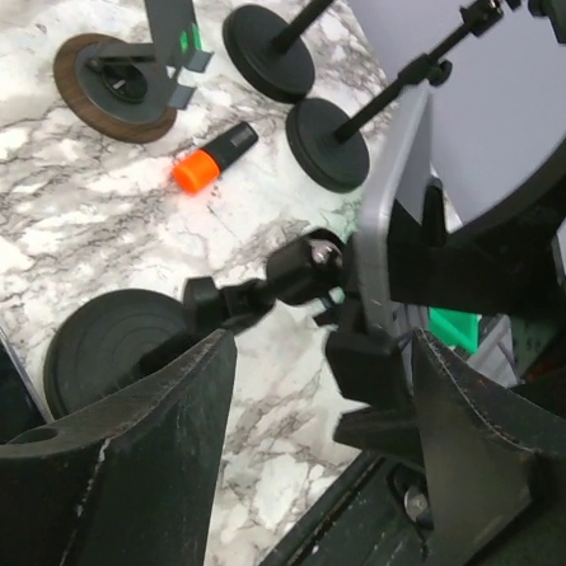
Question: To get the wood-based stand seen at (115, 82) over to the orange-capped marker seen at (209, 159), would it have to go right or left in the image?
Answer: Right.

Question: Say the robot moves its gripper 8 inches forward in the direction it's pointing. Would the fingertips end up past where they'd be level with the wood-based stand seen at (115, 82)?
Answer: Nope.

